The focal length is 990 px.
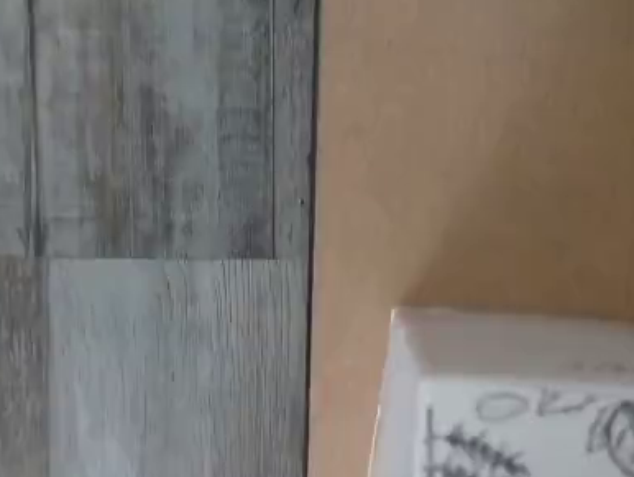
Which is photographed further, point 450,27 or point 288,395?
point 288,395

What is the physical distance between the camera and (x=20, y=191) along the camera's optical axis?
0.365 m

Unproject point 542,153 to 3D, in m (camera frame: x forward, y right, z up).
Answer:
(0.284, 0.065, 0.024)

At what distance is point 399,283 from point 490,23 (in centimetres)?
7.8

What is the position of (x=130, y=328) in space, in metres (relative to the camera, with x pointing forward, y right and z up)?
(0.362, -0.068, -0.033)

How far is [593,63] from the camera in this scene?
0.284 meters

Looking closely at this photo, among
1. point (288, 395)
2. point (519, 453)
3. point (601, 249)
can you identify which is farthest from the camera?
point (288, 395)

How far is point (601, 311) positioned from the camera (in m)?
0.282

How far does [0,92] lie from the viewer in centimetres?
36.6

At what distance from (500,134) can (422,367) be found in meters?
0.181

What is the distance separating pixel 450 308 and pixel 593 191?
5.3 centimetres

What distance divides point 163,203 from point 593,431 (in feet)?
0.903

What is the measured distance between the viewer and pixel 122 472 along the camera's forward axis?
36.1cm

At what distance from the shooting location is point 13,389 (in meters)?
0.363

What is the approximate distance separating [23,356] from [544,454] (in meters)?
0.291

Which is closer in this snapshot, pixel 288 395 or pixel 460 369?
pixel 460 369

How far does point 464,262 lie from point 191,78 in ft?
0.445

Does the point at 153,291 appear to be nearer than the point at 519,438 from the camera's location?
No

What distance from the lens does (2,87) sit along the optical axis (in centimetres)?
36.6

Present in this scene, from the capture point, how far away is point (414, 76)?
0.941 ft

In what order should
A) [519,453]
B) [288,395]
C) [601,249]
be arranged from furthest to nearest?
[288,395], [601,249], [519,453]

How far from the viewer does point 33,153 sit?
36.5 centimetres

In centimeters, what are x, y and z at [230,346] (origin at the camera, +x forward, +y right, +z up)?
(36.1, -3.2, -3.9)
